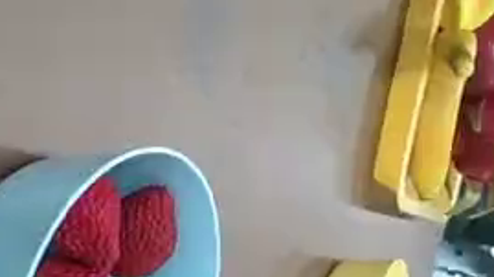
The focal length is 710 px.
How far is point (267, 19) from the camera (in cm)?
39.1
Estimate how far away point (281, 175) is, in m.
0.45
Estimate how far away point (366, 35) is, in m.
0.53
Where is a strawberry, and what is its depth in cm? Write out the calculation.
Pixel: (147, 210)
Opposite edges: (141, 276), (153, 185)
Apparent size = sqrt((153 - 141)**2 + (276 - 185)**2) = 92 px
Real size ~ 3.4 cm
Distance = focal length * real size / apparent size = 710 * 3.4 / 92 = 26.2 cm
